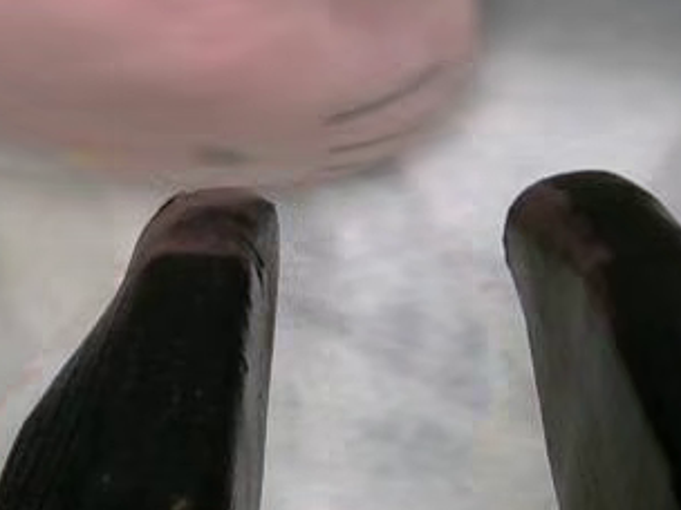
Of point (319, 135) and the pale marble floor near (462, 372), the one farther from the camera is the pale marble floor near (462, 372).
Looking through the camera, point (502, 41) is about 60.5 centimeters away.
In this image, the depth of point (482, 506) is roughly 59.2 centimeters.
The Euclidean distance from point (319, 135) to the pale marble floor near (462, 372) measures 18.8 centimeters.
